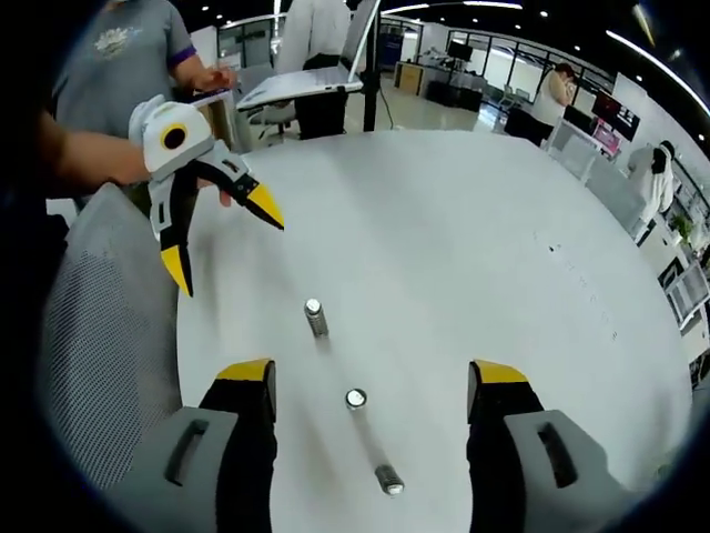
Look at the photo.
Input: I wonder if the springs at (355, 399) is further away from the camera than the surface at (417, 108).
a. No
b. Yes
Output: a
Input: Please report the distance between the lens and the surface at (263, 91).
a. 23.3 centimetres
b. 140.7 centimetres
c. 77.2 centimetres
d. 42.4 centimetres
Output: d
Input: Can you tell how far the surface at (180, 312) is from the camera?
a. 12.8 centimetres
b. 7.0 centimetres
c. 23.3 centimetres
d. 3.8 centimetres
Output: c
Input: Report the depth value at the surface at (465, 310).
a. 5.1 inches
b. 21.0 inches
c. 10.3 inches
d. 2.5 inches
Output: c
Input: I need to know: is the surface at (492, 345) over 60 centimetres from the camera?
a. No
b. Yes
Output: a
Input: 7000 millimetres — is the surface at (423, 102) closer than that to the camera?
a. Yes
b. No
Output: a
